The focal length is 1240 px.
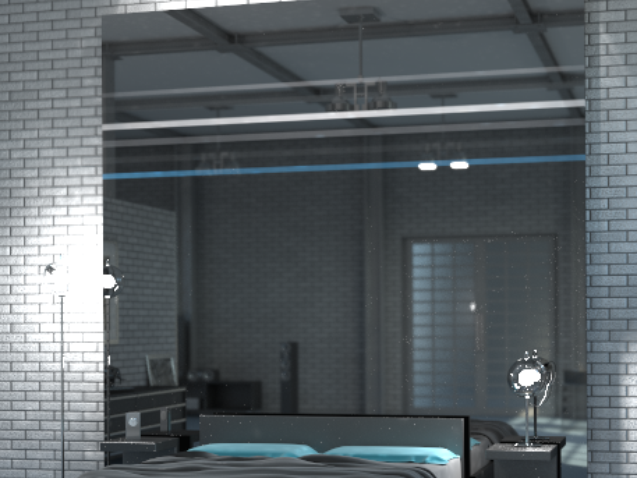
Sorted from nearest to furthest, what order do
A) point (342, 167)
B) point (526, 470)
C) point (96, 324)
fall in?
point (526, 470) < point (342, 167) < point (96, 324)

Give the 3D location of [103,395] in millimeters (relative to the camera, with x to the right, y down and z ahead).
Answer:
(-1532, 1117, 8822)

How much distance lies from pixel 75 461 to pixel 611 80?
4.64 metres

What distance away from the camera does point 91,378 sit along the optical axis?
9020mm

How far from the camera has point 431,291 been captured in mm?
8185

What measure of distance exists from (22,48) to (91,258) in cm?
166

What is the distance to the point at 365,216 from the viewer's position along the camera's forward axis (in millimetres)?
8352

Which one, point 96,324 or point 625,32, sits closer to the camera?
point 625,32

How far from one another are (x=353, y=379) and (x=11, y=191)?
300 cm

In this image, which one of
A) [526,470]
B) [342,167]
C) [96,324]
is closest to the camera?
[526,470]

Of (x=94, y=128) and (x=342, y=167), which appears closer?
(x=342, y=167)

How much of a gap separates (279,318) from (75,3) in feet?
9.26

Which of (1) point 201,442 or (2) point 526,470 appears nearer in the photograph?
(2) point 526,470

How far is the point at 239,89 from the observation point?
867 cm

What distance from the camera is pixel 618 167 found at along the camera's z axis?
8043mm

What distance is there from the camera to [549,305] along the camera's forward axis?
26.1 ft

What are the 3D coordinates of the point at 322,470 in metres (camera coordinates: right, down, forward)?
(0.02, 1.24, 6.58)

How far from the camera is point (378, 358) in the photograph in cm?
826

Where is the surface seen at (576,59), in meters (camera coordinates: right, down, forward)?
(1.66, -1.16, 8.01)

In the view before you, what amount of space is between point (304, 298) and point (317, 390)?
0.63 meters

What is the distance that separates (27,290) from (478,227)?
3.42 meters

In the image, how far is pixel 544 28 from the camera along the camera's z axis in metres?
8.09

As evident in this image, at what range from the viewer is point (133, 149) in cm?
887
